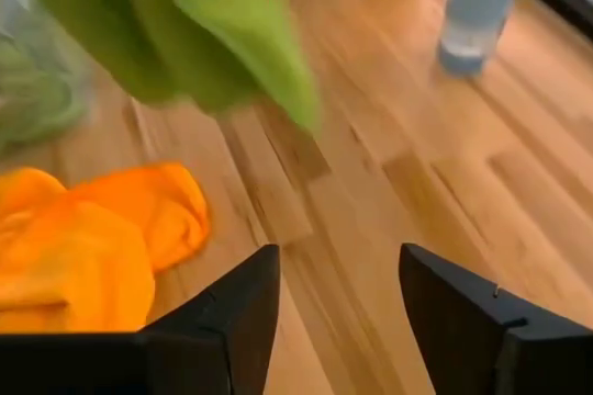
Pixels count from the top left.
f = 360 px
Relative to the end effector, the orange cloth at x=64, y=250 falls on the left.
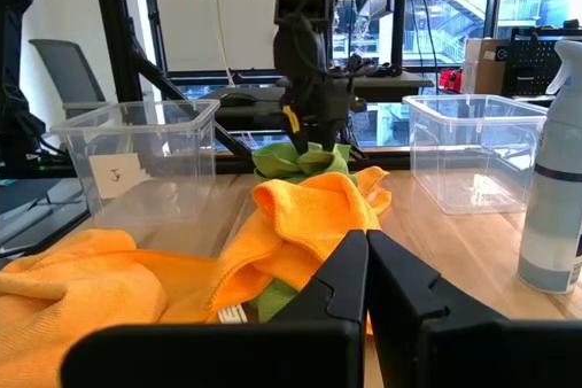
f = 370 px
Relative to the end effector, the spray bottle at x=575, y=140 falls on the right.
